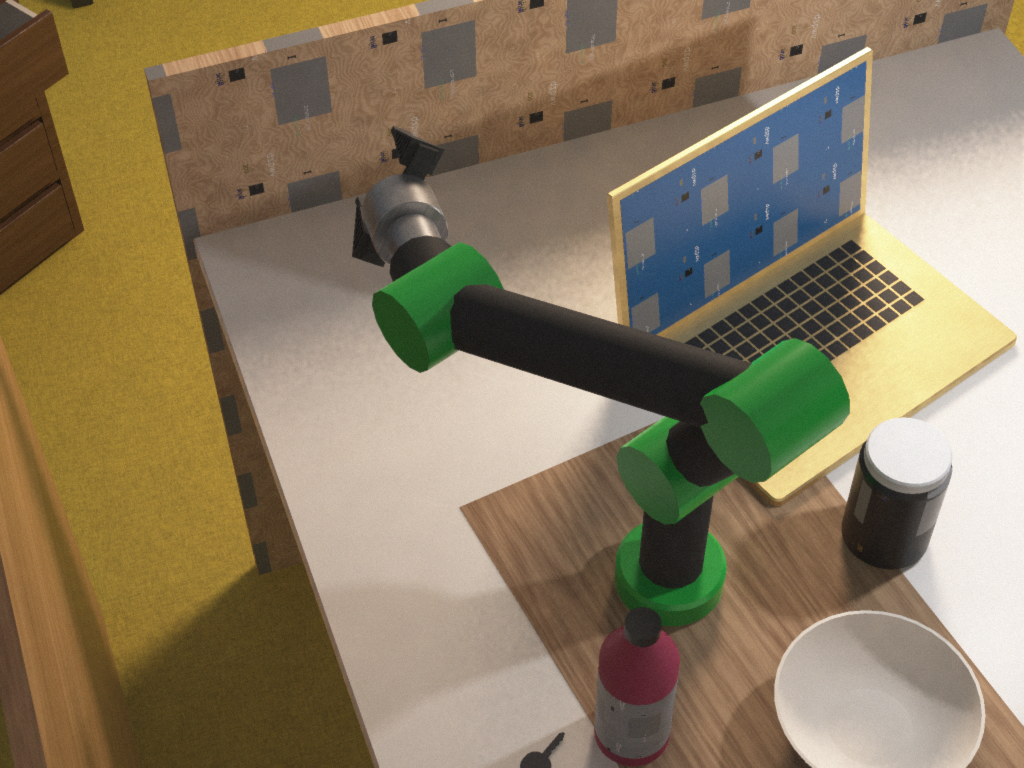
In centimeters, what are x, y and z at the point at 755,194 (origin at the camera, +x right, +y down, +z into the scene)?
(25.2, -19.6, 177.4)

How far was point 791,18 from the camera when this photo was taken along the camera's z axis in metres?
1.990

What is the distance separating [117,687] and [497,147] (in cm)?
88.1

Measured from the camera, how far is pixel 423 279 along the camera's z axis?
4.650 feet

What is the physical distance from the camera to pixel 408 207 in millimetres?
1530

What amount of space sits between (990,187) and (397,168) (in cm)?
67.7

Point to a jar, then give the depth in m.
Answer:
(897, 493), 1.541 m

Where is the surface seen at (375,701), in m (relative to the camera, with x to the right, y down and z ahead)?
(-0.124, 0.287, 1.551)

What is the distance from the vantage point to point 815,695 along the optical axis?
154.2cm

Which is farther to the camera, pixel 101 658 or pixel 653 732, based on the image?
pixel 101 658

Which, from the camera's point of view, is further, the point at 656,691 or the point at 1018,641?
the point at 1018,641

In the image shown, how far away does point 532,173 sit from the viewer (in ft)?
6.482

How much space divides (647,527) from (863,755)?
27.5 cm

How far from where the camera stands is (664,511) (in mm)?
1459

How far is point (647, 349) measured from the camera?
4.395ft

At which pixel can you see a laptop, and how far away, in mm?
[796,264], 1867 mm

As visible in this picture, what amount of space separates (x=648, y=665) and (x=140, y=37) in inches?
84.78

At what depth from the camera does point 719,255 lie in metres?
1.790

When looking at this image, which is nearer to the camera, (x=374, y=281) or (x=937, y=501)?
(x=937, y=501)
